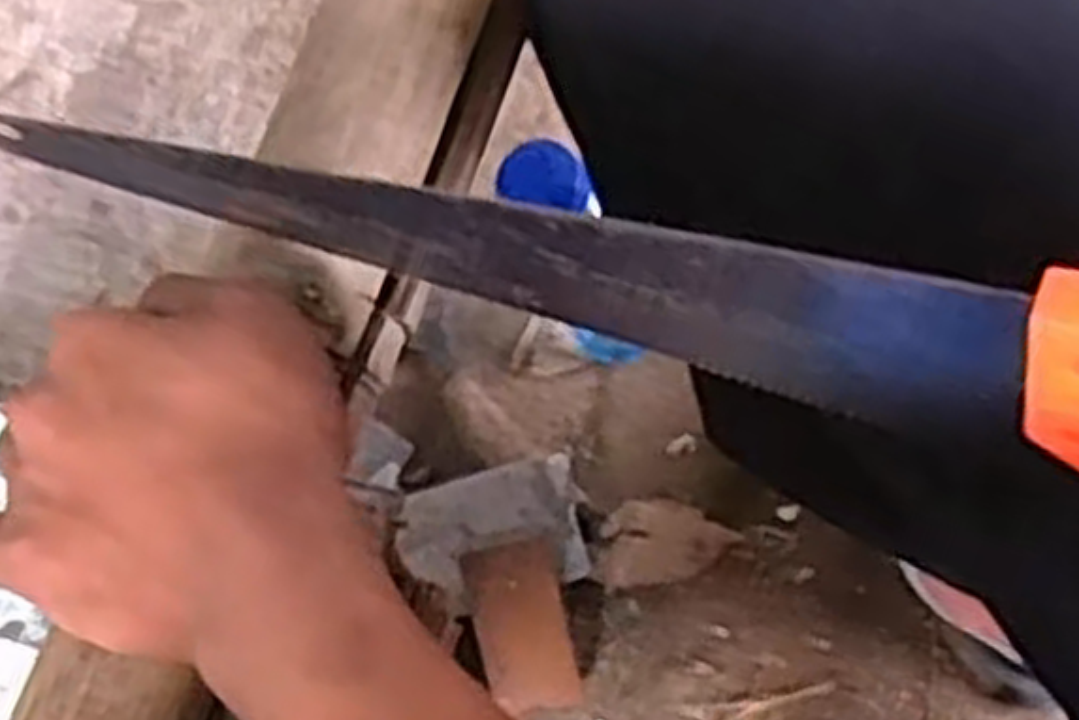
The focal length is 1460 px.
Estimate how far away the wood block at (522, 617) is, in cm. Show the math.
Edges: (505, 543), (540, 713)
Real size ≈ 9.2 cm
Size in the image = √((540 − 505)² + (713 − 543)²) = 174 px
Depth = focal length × real size ÷ size in the image = 1460 × 9.2 ÷ 174 = 77.2 cm
